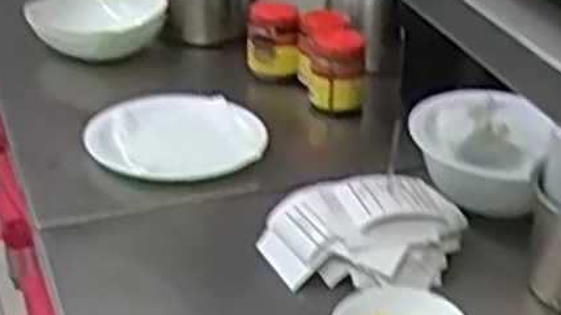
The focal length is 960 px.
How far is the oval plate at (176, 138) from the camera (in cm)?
108.1
